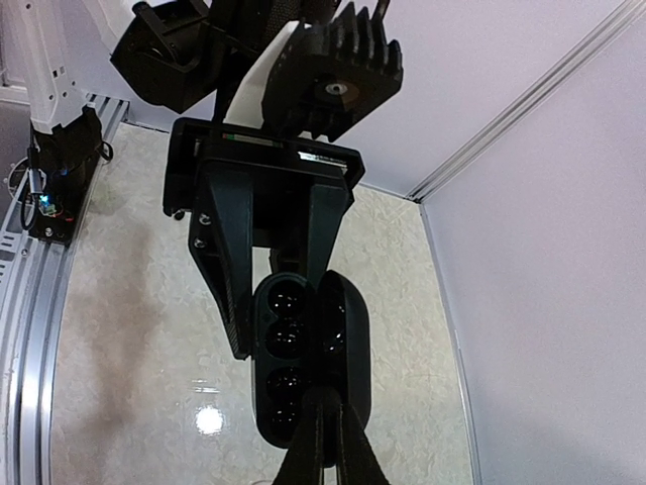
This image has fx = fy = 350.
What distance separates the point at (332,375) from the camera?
109 mm
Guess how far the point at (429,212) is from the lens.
866 mm
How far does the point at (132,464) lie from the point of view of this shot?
309 mm
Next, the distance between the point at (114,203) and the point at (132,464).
369 mm
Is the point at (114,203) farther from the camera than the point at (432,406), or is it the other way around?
the point at (432,406)
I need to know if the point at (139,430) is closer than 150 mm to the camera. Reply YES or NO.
NO
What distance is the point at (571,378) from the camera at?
461 mm
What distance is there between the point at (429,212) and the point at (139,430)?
789 mm
